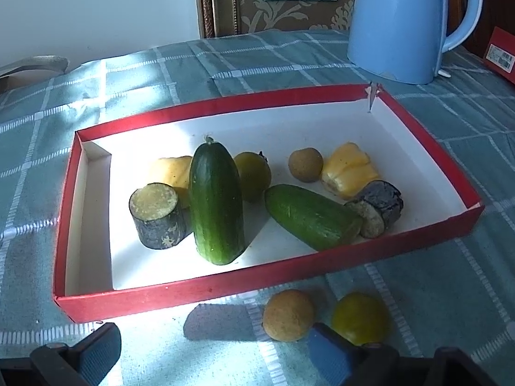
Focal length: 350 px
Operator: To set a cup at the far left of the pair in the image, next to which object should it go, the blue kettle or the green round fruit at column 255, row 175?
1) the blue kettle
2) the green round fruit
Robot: 2) the green round fruit
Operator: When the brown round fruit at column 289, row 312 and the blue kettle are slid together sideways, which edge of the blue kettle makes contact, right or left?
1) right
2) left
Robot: 2) left
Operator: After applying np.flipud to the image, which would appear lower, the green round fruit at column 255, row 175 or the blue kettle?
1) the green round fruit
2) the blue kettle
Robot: 2) the blue kettle
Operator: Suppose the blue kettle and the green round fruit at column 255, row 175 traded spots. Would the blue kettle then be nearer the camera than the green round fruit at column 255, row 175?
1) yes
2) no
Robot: 1) yes
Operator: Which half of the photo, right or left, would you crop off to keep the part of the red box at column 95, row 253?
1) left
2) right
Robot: 2) right
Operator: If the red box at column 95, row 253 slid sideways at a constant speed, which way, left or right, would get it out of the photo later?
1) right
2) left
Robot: 1) right
